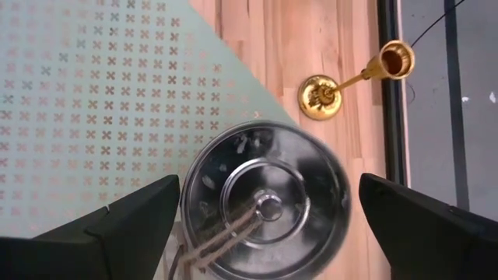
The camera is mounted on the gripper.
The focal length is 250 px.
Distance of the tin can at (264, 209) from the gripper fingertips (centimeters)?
1.2cm
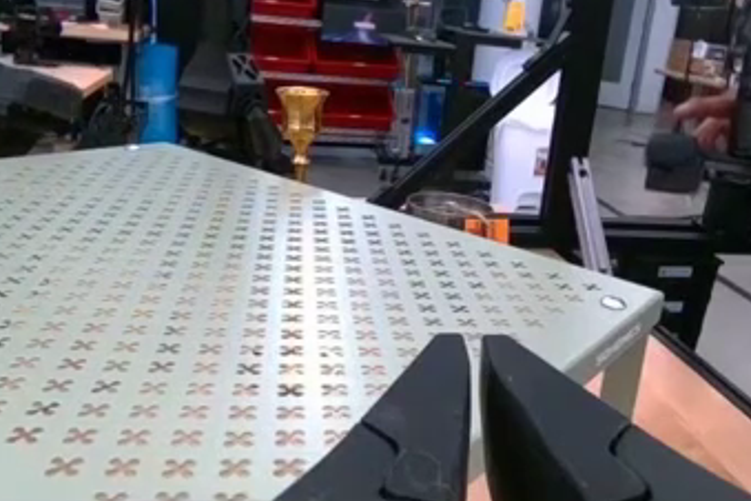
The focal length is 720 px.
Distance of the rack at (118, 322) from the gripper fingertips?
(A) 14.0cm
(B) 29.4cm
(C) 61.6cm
A
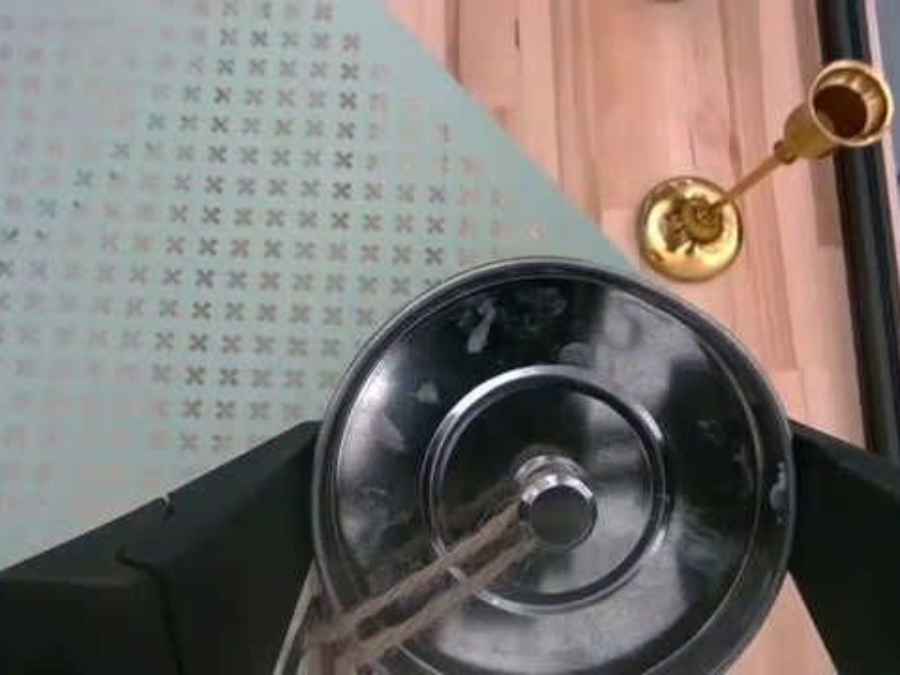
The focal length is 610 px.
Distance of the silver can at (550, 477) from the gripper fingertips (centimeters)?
1.4cm
